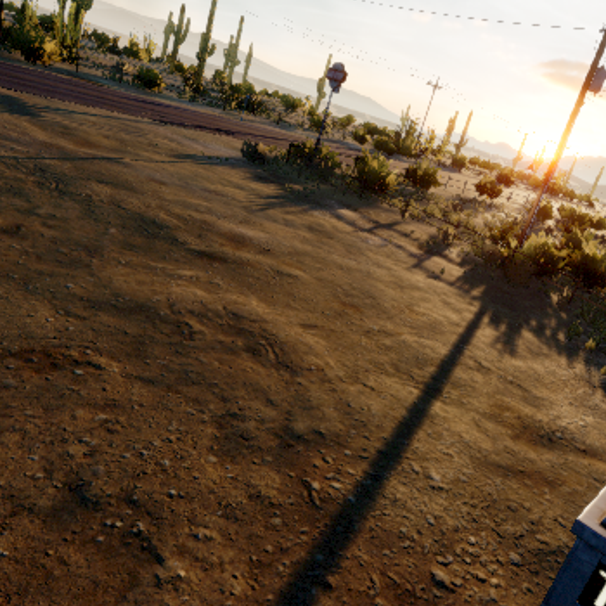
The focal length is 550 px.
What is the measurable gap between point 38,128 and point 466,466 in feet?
51.1

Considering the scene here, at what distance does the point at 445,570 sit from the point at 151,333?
15.8 feet

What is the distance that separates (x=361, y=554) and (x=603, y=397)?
7390 mm

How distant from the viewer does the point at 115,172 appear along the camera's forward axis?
1485 centimetres

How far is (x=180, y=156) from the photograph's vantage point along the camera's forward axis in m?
19.7

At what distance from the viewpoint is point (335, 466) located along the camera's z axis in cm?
597

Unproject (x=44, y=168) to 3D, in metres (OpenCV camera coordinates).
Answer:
(-5.61, -2.95, 13.50)

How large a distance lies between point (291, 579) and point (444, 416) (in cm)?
388

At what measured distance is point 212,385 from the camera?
6.91 metres

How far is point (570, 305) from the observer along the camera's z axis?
1526 cm

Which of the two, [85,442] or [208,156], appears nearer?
[85,442]

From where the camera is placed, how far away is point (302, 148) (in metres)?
26.8

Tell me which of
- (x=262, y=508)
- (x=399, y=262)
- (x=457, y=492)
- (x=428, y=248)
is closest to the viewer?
(x=262, y=508)

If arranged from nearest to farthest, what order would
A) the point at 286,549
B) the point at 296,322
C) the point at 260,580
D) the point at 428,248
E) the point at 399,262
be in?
the point at 260,580, the point at 286,549, the point at 296,322, the point at 399,262, the point at 428,248

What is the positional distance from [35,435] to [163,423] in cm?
113

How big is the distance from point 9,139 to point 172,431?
12.0 meters

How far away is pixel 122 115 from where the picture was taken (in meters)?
24.3

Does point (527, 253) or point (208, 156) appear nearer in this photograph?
point (527, 253)

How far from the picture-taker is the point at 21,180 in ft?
40.4

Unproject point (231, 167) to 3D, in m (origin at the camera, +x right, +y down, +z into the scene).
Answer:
(-2.40, -4.82, 20.65)

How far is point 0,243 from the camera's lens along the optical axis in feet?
30.4

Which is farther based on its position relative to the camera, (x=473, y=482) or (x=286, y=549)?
(x=473, y=482)

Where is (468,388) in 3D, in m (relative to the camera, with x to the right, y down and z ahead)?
(2.75, 1.42, 8.77)
